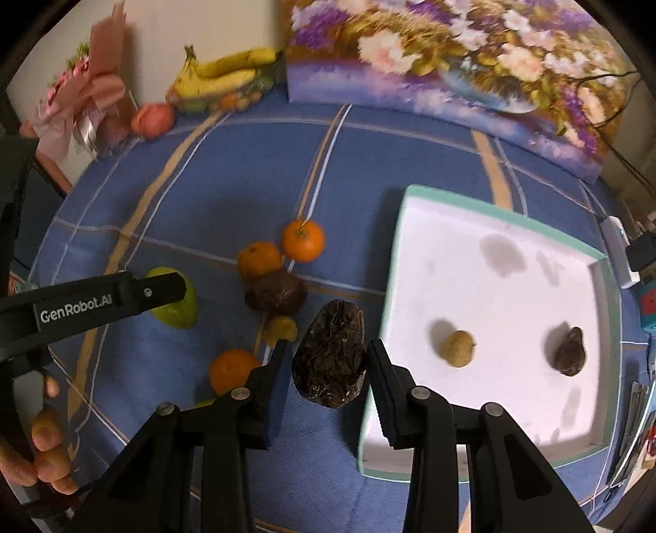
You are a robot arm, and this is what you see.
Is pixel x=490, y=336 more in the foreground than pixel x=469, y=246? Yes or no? Yes
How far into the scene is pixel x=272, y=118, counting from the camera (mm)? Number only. 307
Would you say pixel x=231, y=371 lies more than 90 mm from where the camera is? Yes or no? Yes
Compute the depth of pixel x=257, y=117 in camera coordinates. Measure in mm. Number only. 315
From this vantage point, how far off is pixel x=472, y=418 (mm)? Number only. 65
